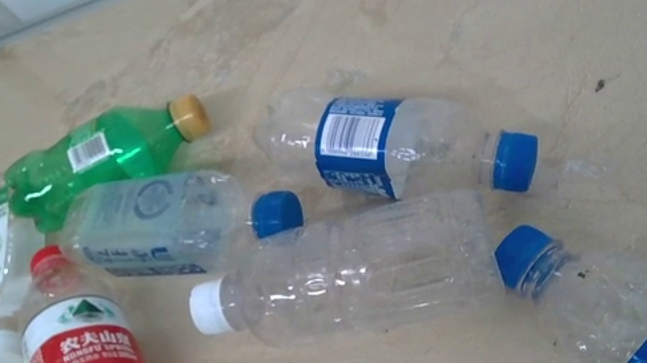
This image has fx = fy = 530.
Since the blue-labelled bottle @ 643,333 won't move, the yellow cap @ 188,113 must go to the right in the image to meet it.
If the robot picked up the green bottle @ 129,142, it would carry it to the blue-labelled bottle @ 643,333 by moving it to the right in the frame.
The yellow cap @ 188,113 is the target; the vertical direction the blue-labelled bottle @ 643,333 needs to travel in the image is up.
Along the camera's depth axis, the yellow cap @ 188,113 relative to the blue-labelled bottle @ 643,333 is farther.
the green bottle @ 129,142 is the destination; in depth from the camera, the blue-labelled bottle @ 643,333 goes farther
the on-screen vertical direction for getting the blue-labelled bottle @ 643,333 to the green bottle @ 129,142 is up
